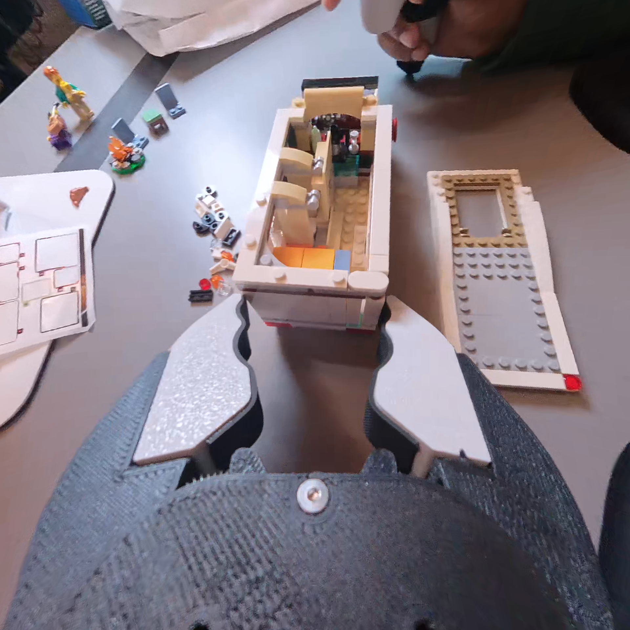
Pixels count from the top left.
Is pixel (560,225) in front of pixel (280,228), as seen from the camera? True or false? false
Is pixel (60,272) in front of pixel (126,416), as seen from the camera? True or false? false
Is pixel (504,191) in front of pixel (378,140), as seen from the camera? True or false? false
